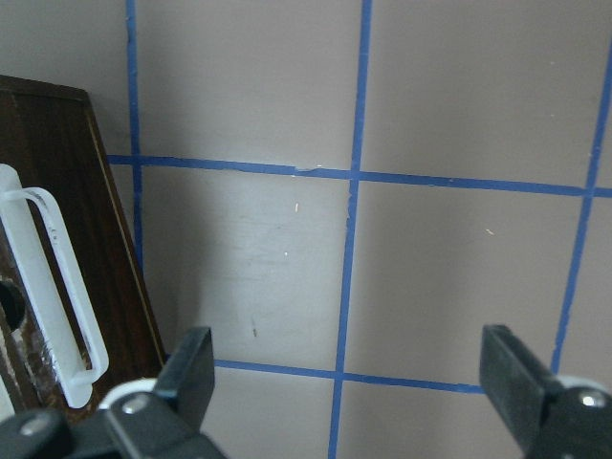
1. Give the depth of pixel (x=540, y=286) relative to the camera. Report lengths in mm. No need to be exact.
Roughly 479 millimeters from the viewpoint.
2. More than 200 millimeters between the camera and pixel (x=158, y=440)? True or false?
False
3. How much is the distance from pixel (x=314, y=209) to pixel (x=134, y=170) in mm? No need to be exact.
They're about 200 millimeters apart.
4. need distance pixel (x=137, y=344) to pixel (x=540, y=286)
Report lengths in mm. No need to be exact.
The distance is about 437 millimeters.
5. Depth to pixel (x=173, y=44), please. Report lengths in mm. No need to be exact.
I'd say 454 millimeters.
6. the depth at pixel (x=378, y=122) in mm? No need to be exact.
Depth: 455 millimeters.
